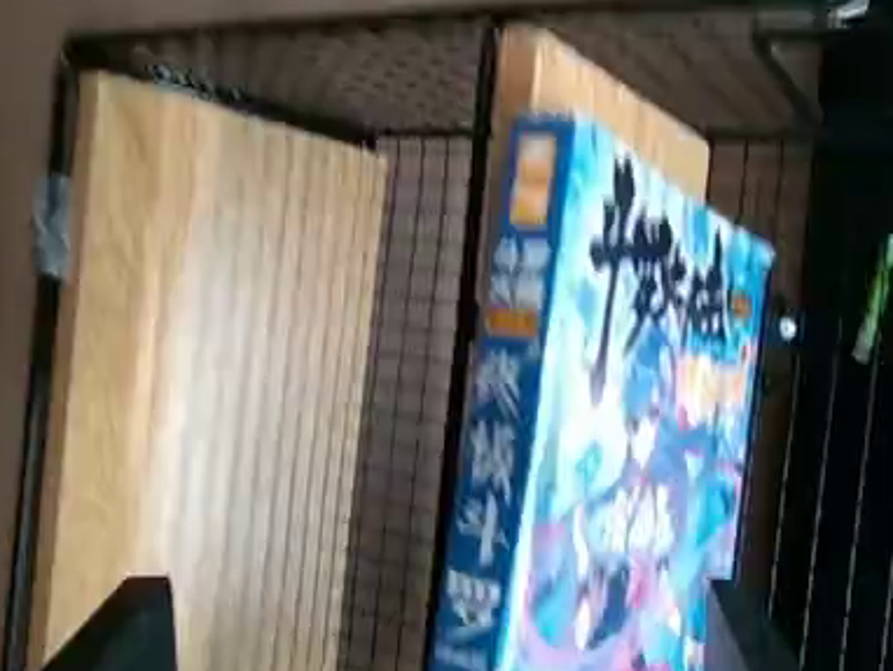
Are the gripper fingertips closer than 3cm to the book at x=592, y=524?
no
